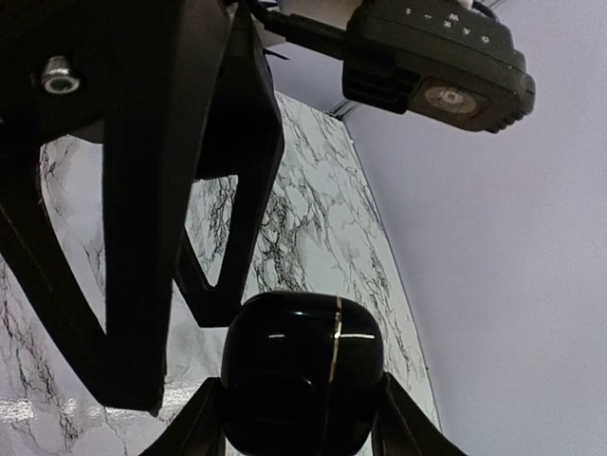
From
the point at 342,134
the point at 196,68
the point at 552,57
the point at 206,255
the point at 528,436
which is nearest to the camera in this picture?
the point at 196,68

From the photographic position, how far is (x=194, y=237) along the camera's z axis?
1.169ft

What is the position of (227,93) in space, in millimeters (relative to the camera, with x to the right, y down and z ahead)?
(-21, -40, 92)

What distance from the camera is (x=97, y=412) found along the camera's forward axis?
0.207 m

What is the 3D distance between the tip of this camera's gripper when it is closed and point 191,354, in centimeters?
23.6

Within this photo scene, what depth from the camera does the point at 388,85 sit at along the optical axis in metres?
0.089

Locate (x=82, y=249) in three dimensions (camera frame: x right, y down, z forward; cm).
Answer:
(-19.9, 2.2, 26.1)

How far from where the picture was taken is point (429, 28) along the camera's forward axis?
6.4 centimetres

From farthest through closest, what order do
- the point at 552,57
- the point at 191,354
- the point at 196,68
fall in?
the point at 552,57
the point at 191,354
the point at 196,68

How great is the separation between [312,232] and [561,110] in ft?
1.726

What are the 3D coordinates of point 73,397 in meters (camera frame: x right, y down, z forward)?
(-0.182, 0.140, 0.199)

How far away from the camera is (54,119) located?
0.158ft

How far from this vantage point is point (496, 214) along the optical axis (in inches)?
21.02

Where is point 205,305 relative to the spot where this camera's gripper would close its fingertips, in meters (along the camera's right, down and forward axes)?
(-0.035, -0.022, 0.025)

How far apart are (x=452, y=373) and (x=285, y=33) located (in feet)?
2.165

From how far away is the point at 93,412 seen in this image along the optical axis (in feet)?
0.670

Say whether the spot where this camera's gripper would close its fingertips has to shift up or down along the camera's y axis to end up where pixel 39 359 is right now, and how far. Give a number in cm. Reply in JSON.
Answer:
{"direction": "down", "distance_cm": 5.7}

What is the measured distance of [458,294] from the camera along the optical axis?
1.873 feet

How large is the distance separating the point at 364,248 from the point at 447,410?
0.381 metres

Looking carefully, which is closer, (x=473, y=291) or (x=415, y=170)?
(x=473, y=291)

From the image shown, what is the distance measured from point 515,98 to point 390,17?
38mm

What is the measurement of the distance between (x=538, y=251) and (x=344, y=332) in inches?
22.43

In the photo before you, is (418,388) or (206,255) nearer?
(206,255)

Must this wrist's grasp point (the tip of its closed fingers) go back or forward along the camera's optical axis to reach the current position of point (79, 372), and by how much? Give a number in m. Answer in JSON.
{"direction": "back", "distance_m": 0.041}

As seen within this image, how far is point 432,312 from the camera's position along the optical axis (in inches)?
23.82

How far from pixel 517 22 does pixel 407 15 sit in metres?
0.740

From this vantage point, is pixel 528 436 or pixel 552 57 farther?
pixel 552 57
